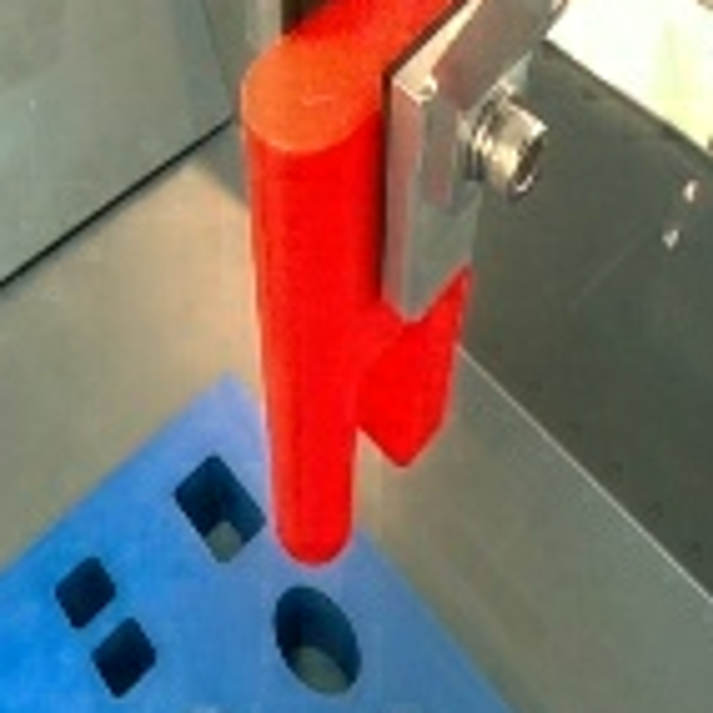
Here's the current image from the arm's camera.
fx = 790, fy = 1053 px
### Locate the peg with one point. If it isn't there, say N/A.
[313, 293]

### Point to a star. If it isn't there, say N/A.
N/A

